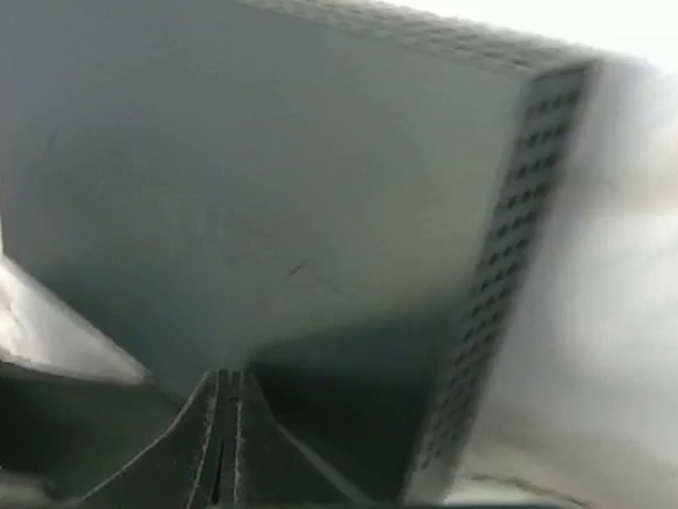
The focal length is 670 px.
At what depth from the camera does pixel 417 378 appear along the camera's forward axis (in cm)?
11.8

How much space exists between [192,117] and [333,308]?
0.160 feet

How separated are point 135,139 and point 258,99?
41mm

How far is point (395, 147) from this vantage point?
108 millimetres

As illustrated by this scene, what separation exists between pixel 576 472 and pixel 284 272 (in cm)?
6.9

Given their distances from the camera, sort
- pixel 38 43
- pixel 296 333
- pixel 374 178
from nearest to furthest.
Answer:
pixel 374 178 → pixel 296 333 → pixel 38 43

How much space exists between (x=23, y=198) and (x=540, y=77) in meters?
0.155

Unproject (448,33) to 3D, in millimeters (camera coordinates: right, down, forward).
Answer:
(18, -36, 116)

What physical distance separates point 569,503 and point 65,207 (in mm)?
143

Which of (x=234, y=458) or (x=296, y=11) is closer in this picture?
(x=234, y=458)

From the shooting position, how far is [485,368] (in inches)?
5.20

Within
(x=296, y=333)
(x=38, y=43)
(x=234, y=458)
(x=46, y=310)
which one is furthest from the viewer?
(x=46, y=310)

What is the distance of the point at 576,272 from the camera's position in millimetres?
124

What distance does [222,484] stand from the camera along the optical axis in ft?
0.273

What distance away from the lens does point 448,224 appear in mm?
106

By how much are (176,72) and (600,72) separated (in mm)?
78

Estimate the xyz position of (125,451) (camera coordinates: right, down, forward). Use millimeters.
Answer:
(-67, 62, 202)

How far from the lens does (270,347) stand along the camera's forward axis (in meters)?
0.141

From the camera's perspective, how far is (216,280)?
0.478 feet

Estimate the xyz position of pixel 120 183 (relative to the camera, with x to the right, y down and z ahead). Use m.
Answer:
(-0.053, -0.017, 0.158)

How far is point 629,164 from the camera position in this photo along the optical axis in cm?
11.4

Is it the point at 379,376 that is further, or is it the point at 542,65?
the point at 379,376

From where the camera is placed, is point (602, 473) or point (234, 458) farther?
point (602, 473)
